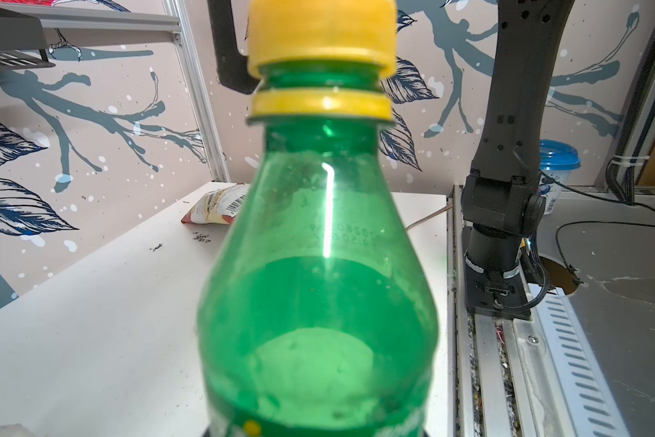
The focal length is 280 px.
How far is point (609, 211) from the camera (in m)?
0.523
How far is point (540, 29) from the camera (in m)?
0.259
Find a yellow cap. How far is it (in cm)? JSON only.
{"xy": [315, 18], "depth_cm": 5.7}
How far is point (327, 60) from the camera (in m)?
0.061
